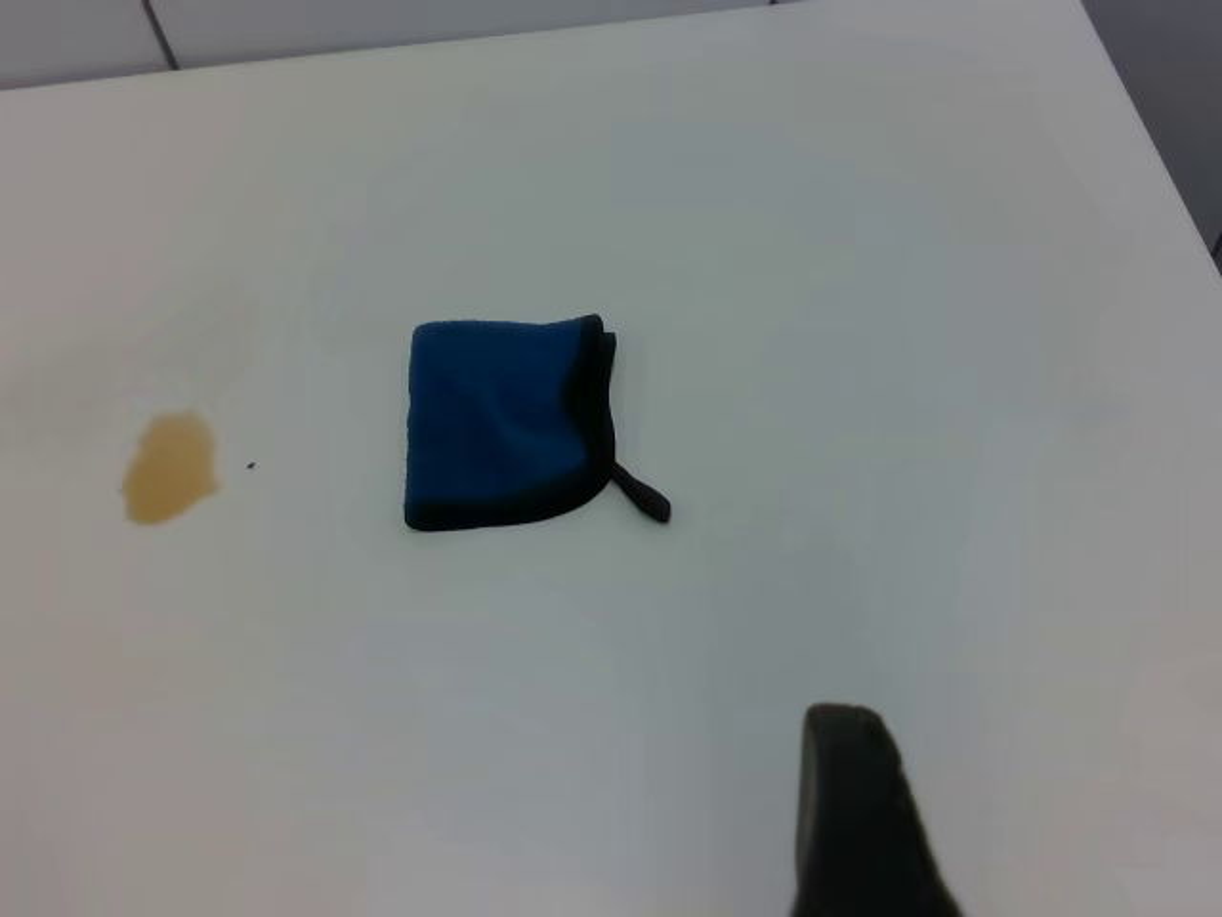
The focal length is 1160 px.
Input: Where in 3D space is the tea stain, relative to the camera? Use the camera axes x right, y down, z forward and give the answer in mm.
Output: (-223, 0, 605)
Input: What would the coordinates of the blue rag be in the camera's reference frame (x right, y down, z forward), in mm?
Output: (-51, -21, 597)
